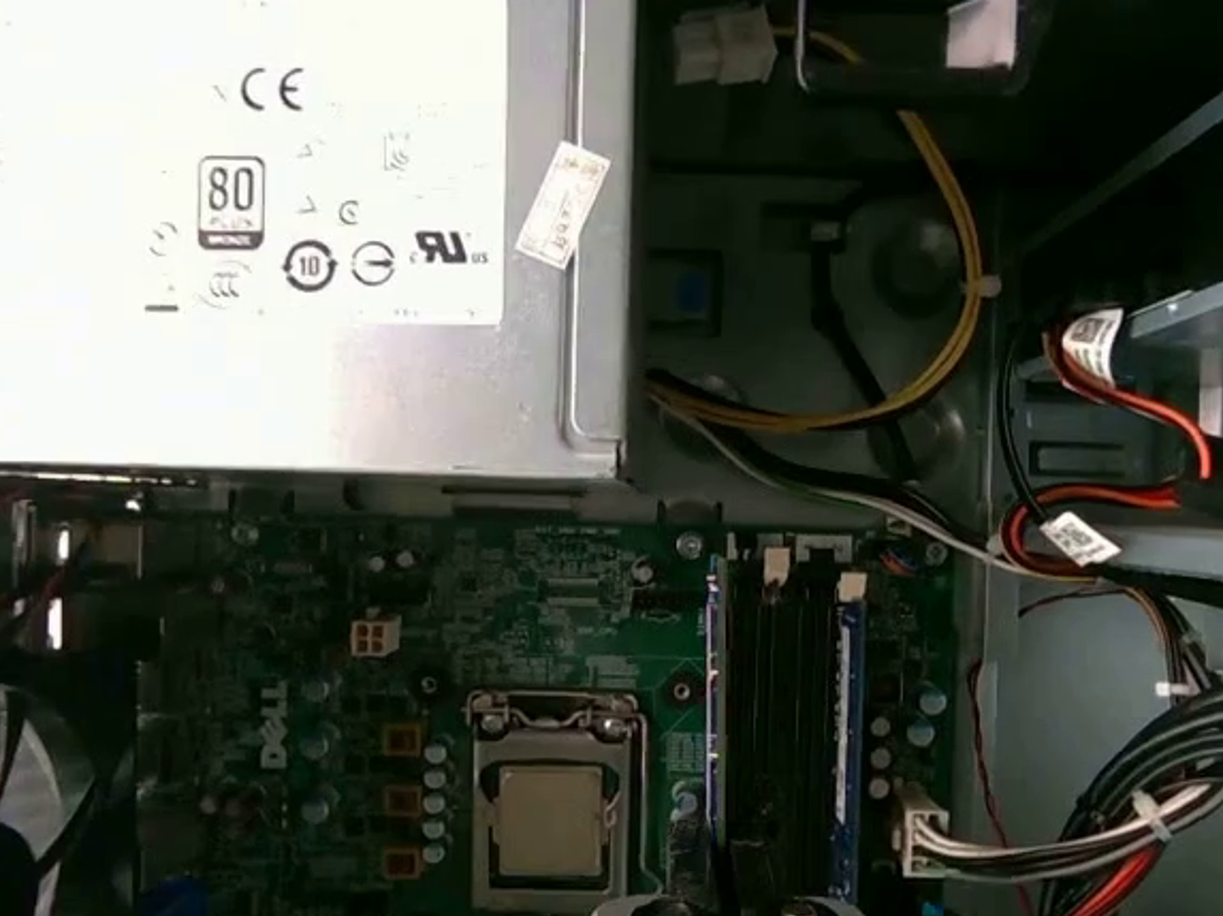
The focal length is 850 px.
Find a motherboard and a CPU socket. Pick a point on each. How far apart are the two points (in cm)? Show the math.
Motherboard: pixel (425, 731), depth ≈ 24.9 cm
CPU socket: pixel (558, 756), depth ≈ 24.6 cm
Offset in the image plane ≈ 4.0 cm
Depth offset = 24.9 - 24.6 = 0.3 cm
Distance = √(offset in the image plane² + depth offset²) = √(4.0² + 0.3²) = 4.0 cm
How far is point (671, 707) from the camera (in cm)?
25.1
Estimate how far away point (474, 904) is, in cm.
24.7
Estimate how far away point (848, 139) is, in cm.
22.9
